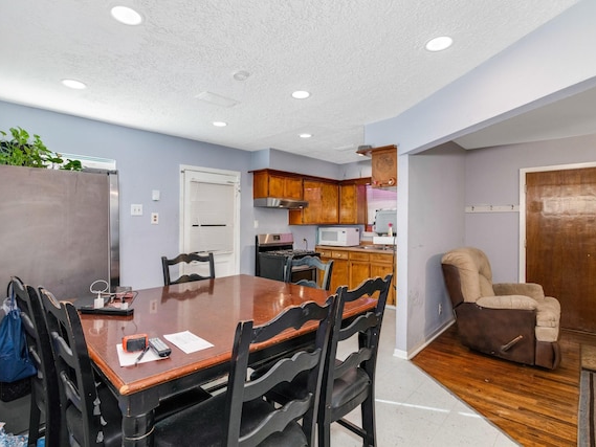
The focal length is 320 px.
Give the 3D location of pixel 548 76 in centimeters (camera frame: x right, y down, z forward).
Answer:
(127, -74, 166)

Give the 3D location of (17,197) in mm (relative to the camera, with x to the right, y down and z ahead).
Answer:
(-1770, -165, 1999)

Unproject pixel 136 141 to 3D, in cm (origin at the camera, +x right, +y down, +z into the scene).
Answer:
(-177, -90, 351)

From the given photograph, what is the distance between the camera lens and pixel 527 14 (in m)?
1.61

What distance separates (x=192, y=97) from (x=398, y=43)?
1.64 metres

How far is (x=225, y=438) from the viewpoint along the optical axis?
1.03 metres

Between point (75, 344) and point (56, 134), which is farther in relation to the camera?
point (56, 134)

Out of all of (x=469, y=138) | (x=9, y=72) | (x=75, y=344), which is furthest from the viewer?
(x=469, y=138)

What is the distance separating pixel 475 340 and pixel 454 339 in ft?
1.52

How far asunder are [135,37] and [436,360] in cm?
348

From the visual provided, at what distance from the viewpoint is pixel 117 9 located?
1.53 metres

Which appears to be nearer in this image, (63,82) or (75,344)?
(75,344)

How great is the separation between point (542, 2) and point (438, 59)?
0.58m

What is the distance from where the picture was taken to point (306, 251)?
16.8 ft

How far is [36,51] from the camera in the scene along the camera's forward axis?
1905mm

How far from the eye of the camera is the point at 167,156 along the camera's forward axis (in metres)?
3.77

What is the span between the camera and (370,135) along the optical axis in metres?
3.42

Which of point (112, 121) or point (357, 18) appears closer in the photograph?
point (357, 18)

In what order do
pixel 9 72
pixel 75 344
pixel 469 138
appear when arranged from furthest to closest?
pixel 469 138
pixel 9 72
pixel 75 344

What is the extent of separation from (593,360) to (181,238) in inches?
173

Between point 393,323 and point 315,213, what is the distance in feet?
6.89

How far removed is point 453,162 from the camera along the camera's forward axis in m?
4.08

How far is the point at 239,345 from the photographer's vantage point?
3.24 ft
